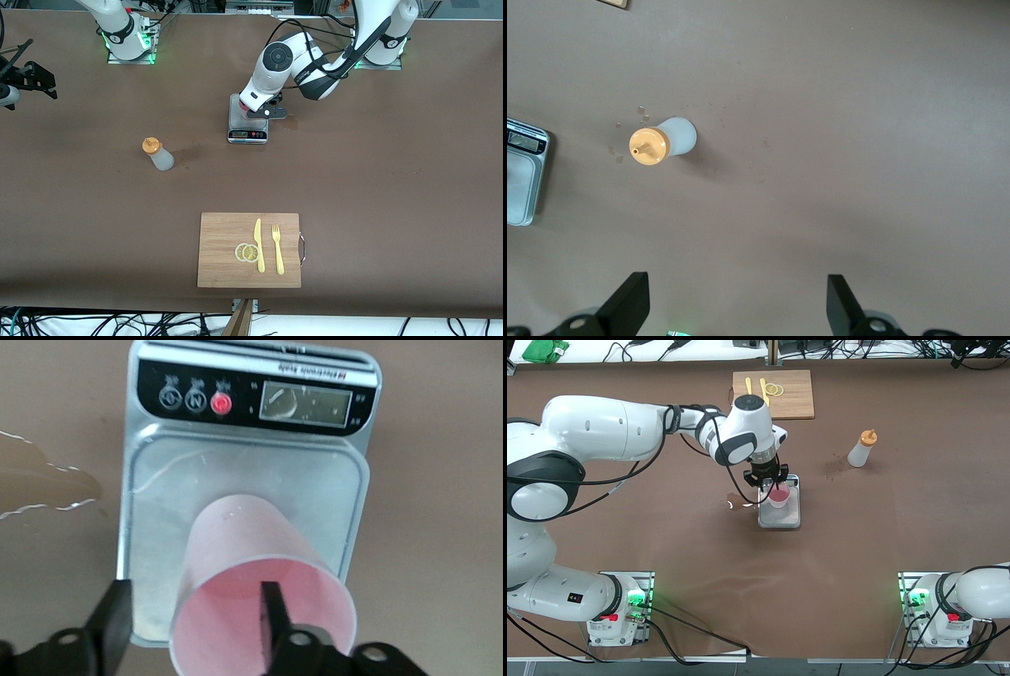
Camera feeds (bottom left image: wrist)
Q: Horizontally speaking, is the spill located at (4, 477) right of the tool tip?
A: No.
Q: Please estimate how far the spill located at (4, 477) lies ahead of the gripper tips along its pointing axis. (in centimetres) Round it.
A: 10 centimetres more.
